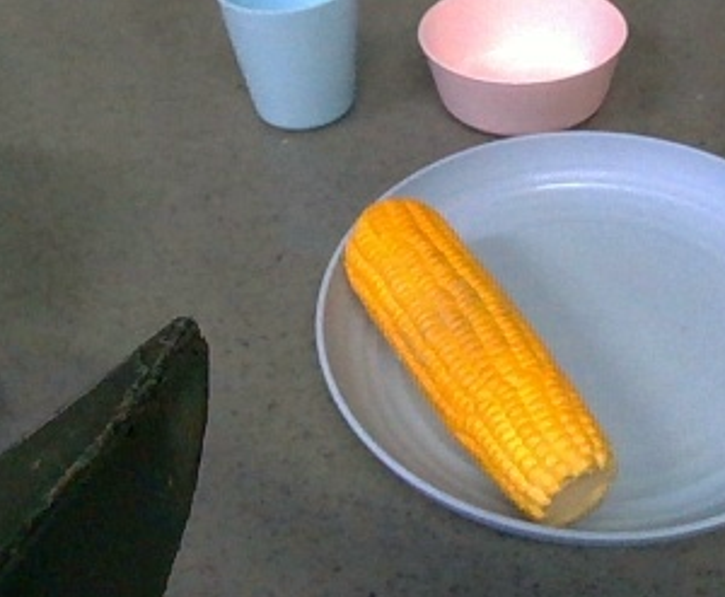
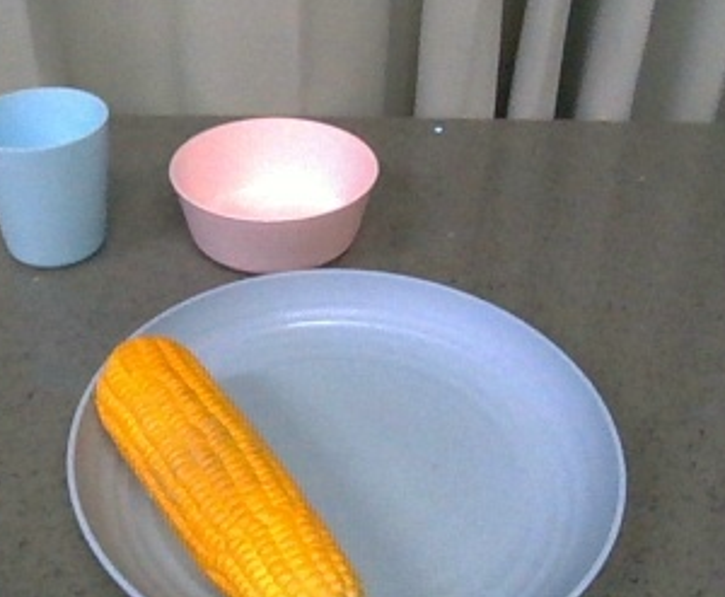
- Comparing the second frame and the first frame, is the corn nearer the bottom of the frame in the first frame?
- no
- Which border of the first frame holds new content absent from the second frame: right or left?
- left
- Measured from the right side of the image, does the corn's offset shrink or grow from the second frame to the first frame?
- shrink
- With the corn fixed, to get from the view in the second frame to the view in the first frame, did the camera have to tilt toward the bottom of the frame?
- yes
